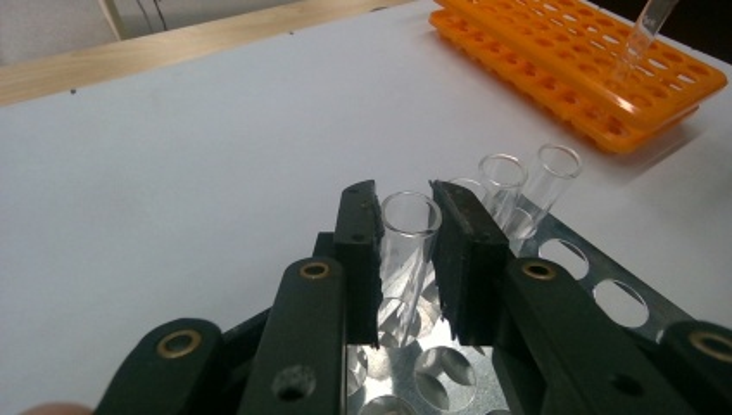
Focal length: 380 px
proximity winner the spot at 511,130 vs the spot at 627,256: The spot at 627,256
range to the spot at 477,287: 8.2 centimeters
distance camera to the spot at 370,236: 8.3 centimeters
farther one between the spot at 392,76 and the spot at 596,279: The spot at 392,76
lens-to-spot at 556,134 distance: 31.6 centimeters
